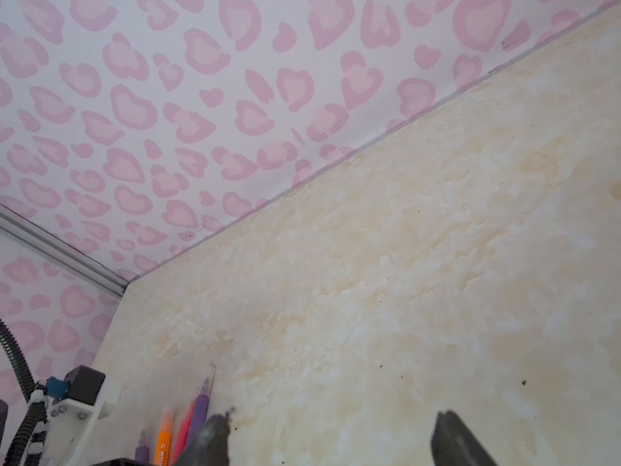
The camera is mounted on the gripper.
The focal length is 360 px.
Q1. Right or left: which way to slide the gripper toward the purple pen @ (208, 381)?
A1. Going by the photo, left.

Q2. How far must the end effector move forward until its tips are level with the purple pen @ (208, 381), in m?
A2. The purple pen @ (208, 381) is 0.280 metres ahead.

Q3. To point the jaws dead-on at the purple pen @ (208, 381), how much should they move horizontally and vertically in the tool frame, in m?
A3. It's 0.155 metres to the left and 0.297 metres down.

